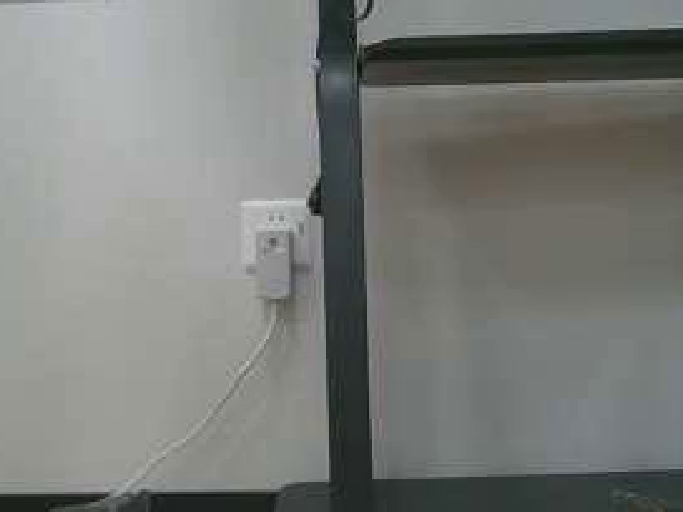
Q: Check: the surface at x=629, y=395 nearer than 2 m to camera?
A: yes
Q: does the surface at x=207, y=432 exceed 0.8 m in distance from the camera
A: yes
Q: how far away is the surface at x=425, y=51 from the camera in this shot
A: 0.90 m
Q: If you stretched a string from the surface at x=166, y=161 straight to the surface at x=571, y=347, how long would it be?
A: 0.56 m
Q: does the surface at x=166, y=161 sit further than 0.6 m away from the lens
A: yes
Q: Looking at this photo, what's the depth of the surface at x=89, y=202?
A: 1.25 m
